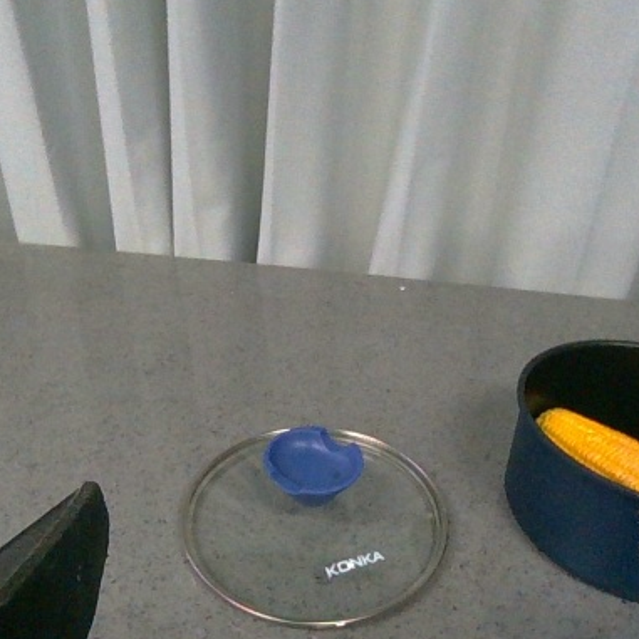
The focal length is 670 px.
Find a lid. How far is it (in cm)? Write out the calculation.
Location: (317, 527)
Edges: (181, 528), (448, 528)
Apparent size = 448 − 181 = 267 px
Physical size ≈ 16.8 cm
Depth = focal length × physical size / apparent size = 670 × 16.8 / 267 = 42.2 cm
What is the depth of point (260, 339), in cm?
63.3
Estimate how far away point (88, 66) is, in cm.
69.0
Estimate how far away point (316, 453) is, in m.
0.412
